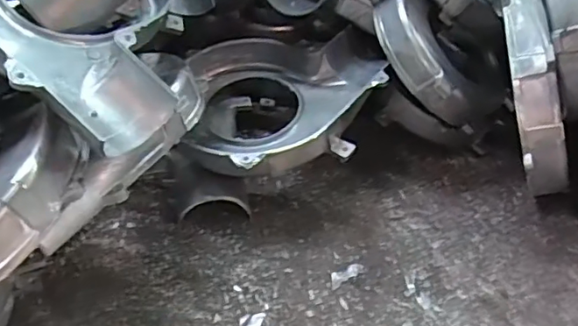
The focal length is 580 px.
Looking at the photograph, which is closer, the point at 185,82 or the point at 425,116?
the point at 185,82

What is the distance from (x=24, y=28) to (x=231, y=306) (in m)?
0.22

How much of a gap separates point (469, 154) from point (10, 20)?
399 mm

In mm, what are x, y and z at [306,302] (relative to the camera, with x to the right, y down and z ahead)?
(13, 100, 413)

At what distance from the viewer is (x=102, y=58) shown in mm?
359

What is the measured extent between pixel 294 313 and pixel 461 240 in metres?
0.16

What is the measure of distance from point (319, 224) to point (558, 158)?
0.19 meters

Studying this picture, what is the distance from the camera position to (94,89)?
33.8 centimetres

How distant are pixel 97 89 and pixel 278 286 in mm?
188

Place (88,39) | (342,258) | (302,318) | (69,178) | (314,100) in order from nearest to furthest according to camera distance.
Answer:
1. (69,178)
2. (88,39)
3. (302,318)
4. (342,258)
5. (314,100)

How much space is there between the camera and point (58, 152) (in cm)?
31.8

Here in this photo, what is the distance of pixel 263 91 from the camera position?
56.4 cm

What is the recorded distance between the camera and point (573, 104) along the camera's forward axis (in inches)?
18.59

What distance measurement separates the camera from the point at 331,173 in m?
0.51

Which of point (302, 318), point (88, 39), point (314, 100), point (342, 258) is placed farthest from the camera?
point (314, 100)

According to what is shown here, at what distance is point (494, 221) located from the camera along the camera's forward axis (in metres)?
0.49

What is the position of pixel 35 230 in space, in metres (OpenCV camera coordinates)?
(-0.132, 0.035, 0.300)

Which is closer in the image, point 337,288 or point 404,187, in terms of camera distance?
point 337,288

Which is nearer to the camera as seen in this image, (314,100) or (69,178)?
(69,178)

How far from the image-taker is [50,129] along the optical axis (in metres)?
0.32

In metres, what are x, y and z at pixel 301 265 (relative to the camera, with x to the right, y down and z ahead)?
(0.010, 0.078, 0.435)

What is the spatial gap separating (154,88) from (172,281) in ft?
0.50

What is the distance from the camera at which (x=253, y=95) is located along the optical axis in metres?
0.56
